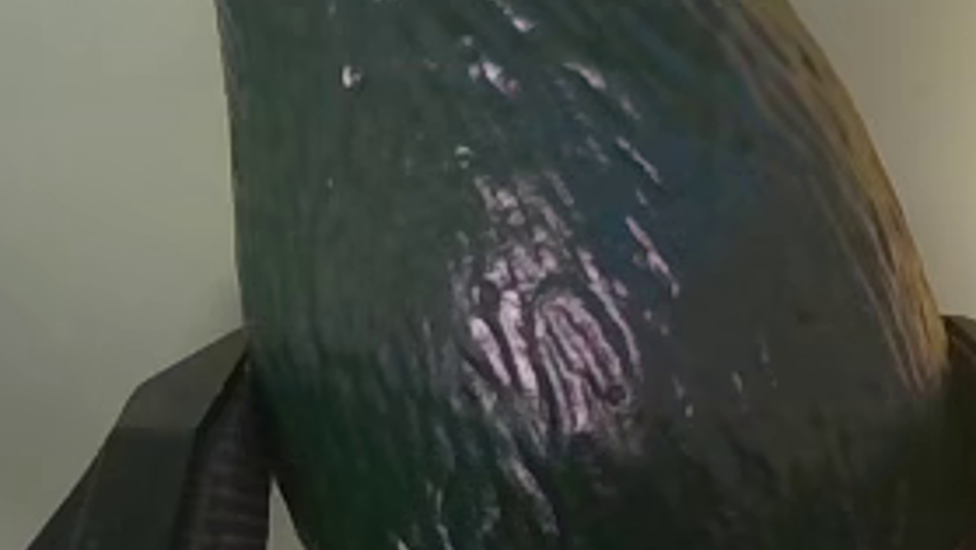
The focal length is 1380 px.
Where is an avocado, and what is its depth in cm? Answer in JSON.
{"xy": [592, 320], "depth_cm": 9.5}
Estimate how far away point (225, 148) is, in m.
0.13
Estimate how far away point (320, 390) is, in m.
0.10
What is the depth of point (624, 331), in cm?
9.5
